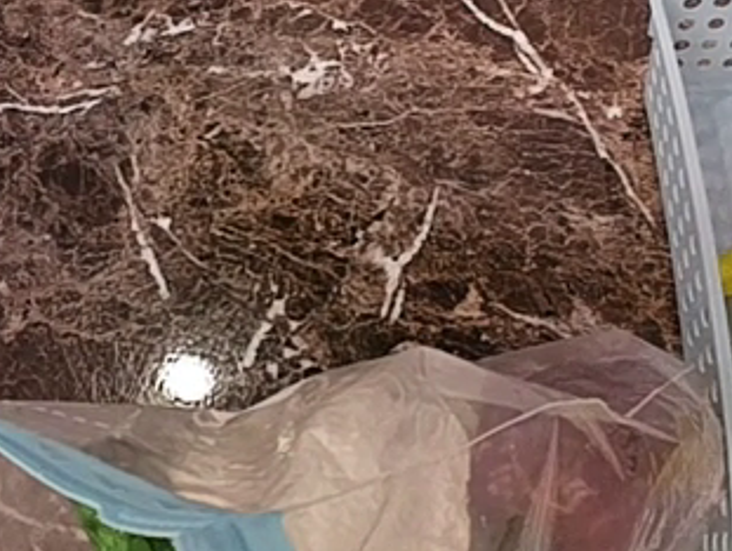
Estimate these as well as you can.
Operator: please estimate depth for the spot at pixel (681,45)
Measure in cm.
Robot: Looks like 35.5cm.
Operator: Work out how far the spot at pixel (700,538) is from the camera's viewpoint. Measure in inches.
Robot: 11.5in or so.
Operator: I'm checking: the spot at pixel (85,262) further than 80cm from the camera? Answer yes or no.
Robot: no
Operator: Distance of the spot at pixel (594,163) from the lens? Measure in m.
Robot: The spot at pixel (594,163) sits about 0.385m away.
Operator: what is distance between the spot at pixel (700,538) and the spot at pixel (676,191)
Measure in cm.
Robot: The distance is about 14.4cm.
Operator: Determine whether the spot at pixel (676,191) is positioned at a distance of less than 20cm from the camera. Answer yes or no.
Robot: no
